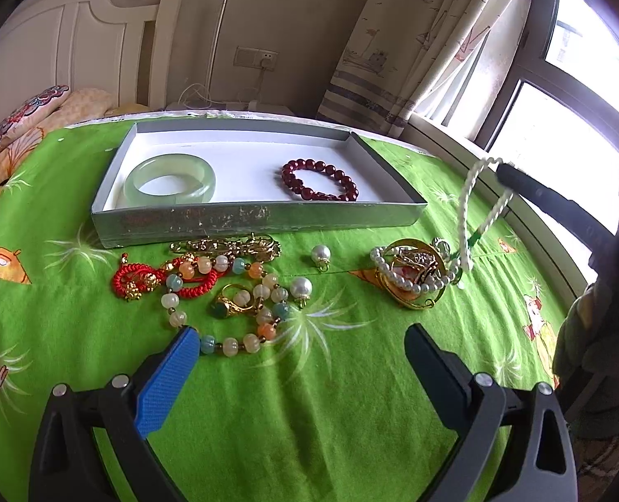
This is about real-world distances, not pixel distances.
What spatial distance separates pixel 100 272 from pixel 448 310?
0.263 metres

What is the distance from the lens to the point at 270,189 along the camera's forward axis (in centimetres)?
22.7

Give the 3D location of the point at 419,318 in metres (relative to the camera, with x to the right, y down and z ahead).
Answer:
(0.084, 0.050, 0.173)

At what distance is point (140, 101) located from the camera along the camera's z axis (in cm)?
70.3

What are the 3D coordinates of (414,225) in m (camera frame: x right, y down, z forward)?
(0.117, -0.029, 0.265)

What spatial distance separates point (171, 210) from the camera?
0.452 ft

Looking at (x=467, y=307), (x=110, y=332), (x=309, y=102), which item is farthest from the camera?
(x=309, y=102)

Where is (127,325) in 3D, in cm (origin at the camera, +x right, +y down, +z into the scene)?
(-9.9, 4.0, 10.8)

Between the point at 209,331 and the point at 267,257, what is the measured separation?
6.3 centimetres

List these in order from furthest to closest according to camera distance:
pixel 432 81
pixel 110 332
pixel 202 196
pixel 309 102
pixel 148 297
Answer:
pixel 309 102 > pixel 432 81 > pixel 202 196 > pixel 148 297 > pixel 110 332

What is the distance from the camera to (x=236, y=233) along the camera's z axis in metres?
0.173

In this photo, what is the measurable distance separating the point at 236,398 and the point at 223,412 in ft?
0.033

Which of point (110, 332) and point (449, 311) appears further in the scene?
point (449, 311)

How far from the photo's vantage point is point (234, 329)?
0.425 feet

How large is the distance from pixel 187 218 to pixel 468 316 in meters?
0.239

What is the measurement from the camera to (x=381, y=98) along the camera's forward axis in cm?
72.4

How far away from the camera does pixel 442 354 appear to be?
0.261 ft

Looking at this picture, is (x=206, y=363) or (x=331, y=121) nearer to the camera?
(x=206, y=363)

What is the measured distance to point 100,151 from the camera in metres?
0.205

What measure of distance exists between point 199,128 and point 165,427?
0.956 ft

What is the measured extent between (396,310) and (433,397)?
99 millimetres

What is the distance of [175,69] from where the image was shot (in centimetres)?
68.9

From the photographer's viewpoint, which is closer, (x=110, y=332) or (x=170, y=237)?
(x=110, y=332)
